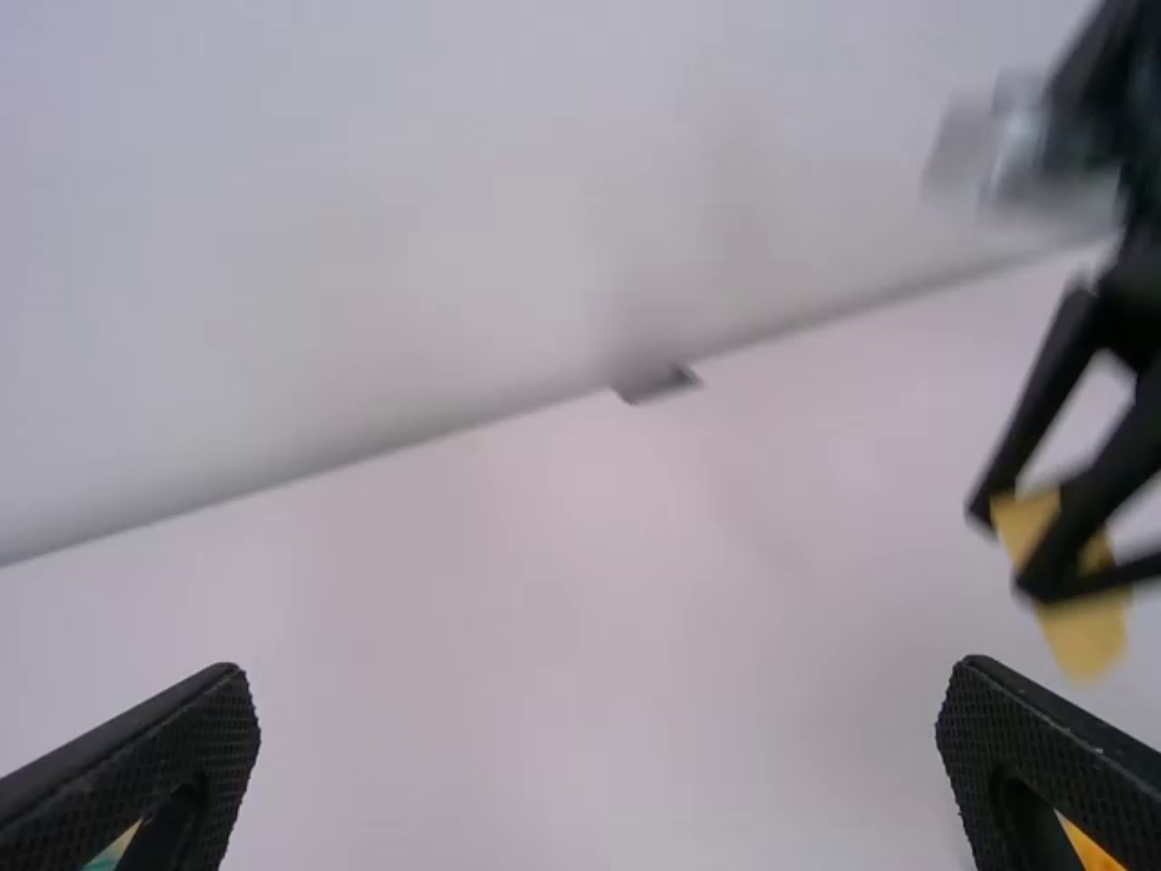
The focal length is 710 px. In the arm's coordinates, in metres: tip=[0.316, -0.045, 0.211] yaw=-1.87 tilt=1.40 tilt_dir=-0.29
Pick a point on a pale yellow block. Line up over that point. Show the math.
Pale yellow block: at (1082, 630)
Spot straight below the gripper: below the picture
Error right in the picture ≈ 0.127 m
Error up in the picture ≈ 0.070 m
Picture right, in the arm's axes = (cos(yaw), sin(yaw)) = (cos(-1.87), sin(-1.87)) = (-0.295, -0.956)
Picture up, in the arm's axes = (-sin(yaw), cos(yaw)) = (0.956, -0.295)
Move = error right × picture right + error up × picture up = 0.127 × (-0.295, -0.956) + 0.070 × (0.956, -0.295) = (0.029, -0.142) m
Target = tip + move = (0.316, -0.045) + (0.029, -0.142) = (0.345, -0.187) m
Length of the move = √(0.029² + (-0.142)²) = 0.145 m
Already lined up (within 0.02 m)? 0.145 ≥ 0.02, so no
